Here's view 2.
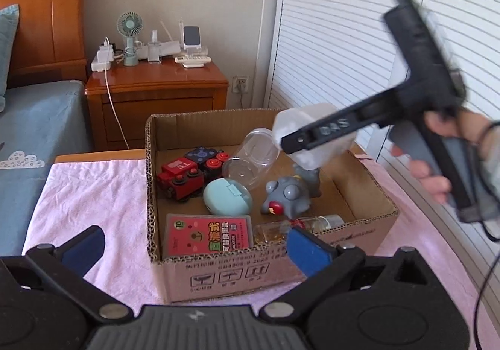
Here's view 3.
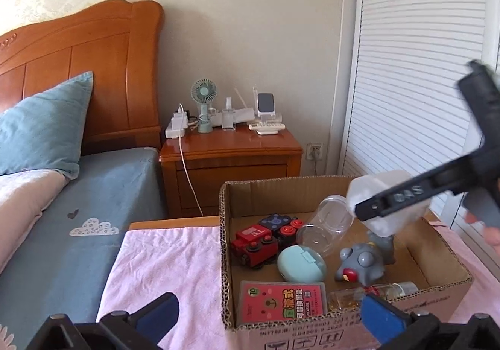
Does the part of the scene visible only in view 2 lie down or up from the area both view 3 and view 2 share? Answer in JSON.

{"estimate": "down"}

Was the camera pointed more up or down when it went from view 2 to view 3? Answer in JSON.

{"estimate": "up"}

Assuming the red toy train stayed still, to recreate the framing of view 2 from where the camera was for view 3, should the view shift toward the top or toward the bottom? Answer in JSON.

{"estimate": "toward the bottom"}

